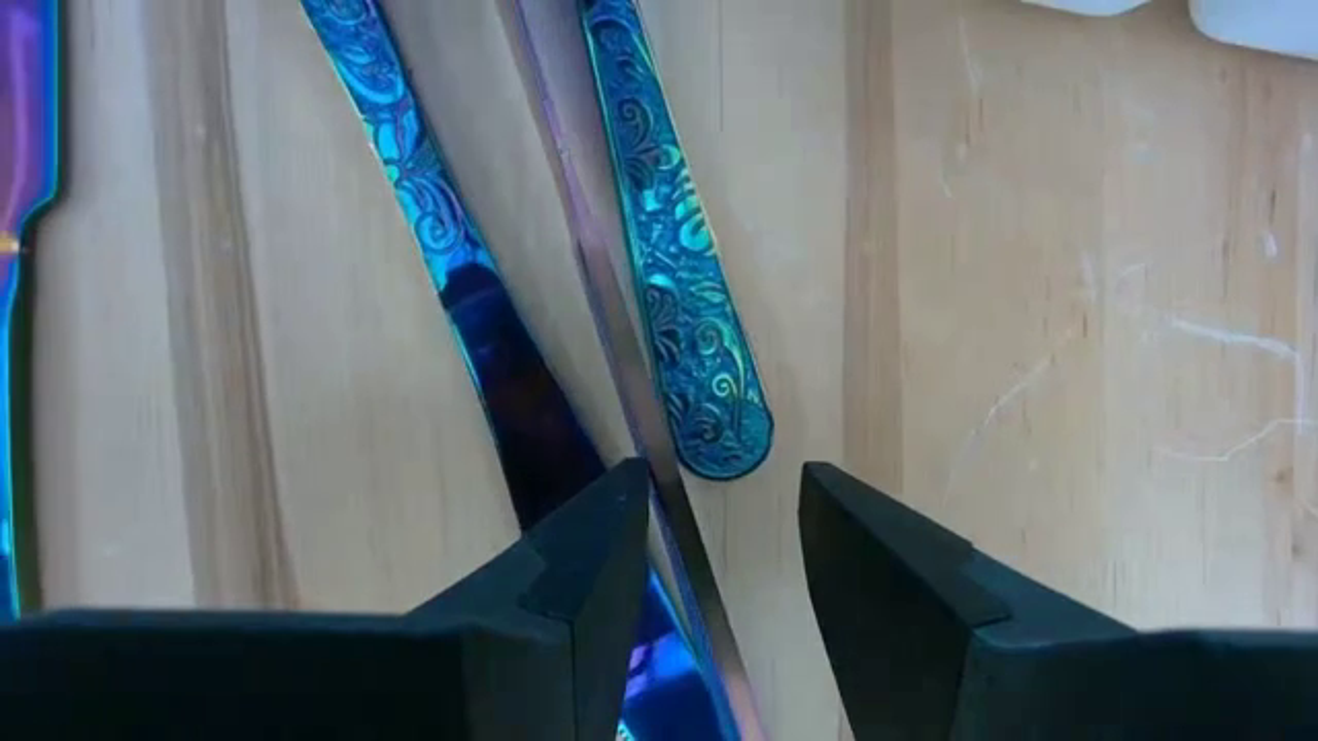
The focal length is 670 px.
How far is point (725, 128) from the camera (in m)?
0.12
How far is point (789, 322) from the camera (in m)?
0.12
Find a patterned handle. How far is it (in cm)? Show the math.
Location: (707, 377)
Opposite edges: (631, 248), (708, 224)
Apparent span = sqrt((708 - 631)**2 + (248 - 224)**2) = 81 px
True span ~ 1.4 cm
Depth = focal length * true span / apparent span = 670 * 1.4 / 81 = 11.6 cm
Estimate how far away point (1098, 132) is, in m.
0.13
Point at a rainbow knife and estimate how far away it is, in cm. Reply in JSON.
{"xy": [38, 48], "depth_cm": 10.6}
